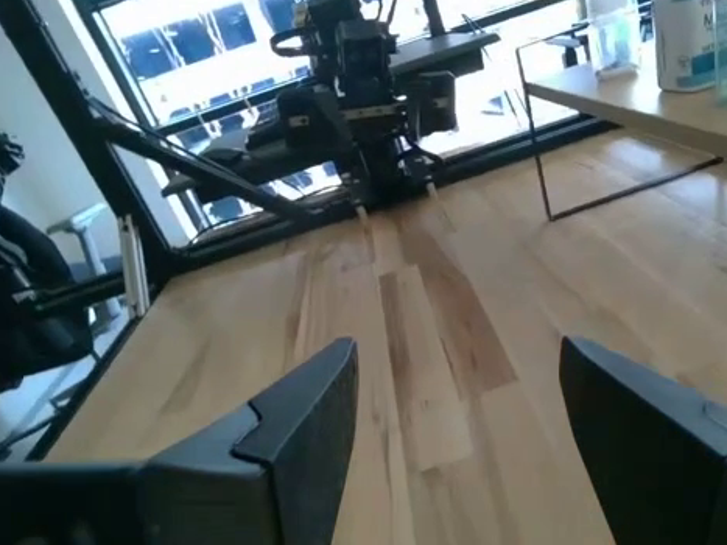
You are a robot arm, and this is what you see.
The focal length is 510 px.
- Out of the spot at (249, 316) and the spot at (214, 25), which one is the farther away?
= spot at (214, 25)
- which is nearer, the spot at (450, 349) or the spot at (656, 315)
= spot at (656, 315)
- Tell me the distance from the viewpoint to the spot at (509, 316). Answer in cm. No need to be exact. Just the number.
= 40
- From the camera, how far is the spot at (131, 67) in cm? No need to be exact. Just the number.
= 323
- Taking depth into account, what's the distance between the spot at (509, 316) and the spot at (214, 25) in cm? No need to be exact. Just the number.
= 320
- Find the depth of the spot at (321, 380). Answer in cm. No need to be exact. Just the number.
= 8
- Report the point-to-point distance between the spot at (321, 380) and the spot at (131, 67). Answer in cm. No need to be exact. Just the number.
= 367
